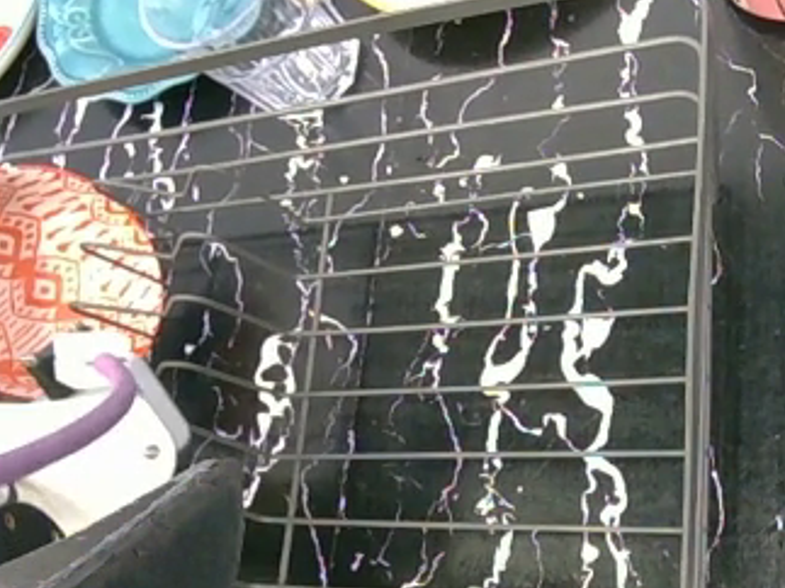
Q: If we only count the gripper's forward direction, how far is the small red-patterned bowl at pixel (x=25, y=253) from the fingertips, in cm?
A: 28.3 centimetres
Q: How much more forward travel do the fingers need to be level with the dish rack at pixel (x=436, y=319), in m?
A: 0.235 metres
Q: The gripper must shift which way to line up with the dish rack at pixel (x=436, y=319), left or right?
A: left
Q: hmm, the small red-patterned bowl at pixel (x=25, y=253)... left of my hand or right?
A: left
